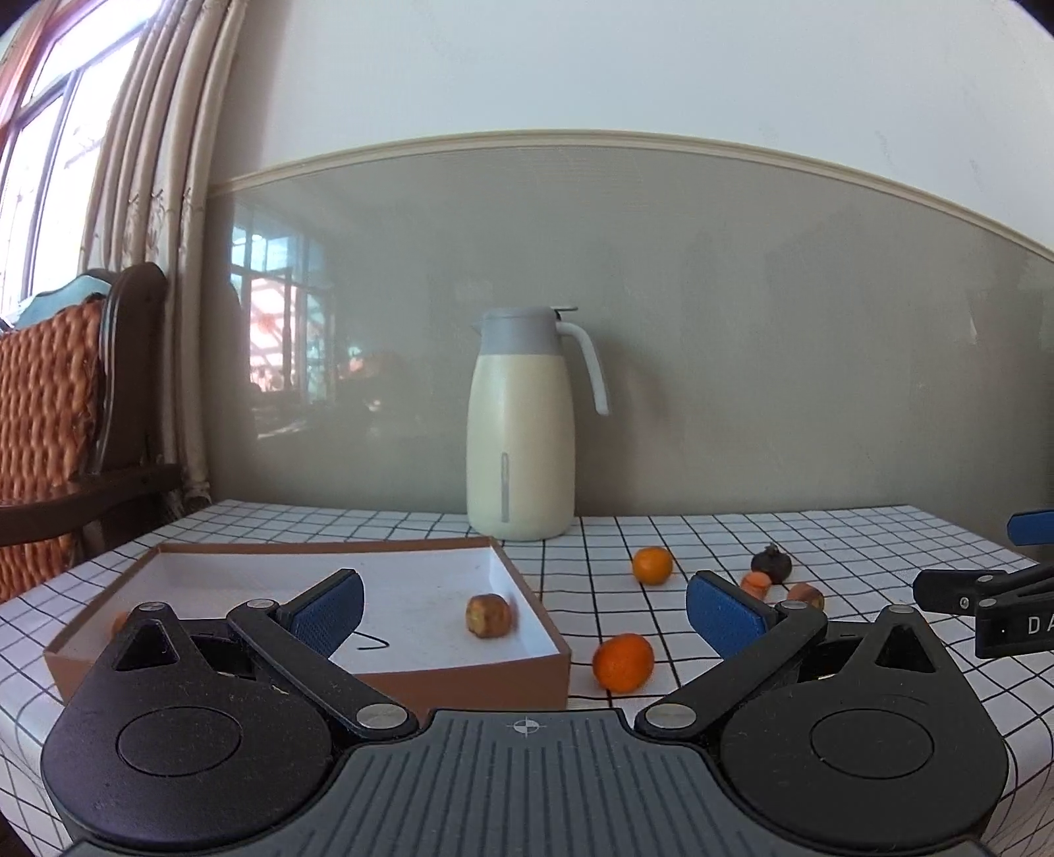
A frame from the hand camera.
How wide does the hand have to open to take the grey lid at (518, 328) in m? 0.054
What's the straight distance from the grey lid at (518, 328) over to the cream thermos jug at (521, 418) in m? 0.103
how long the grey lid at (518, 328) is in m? 0.089
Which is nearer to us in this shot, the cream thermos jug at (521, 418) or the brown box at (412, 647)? brown box
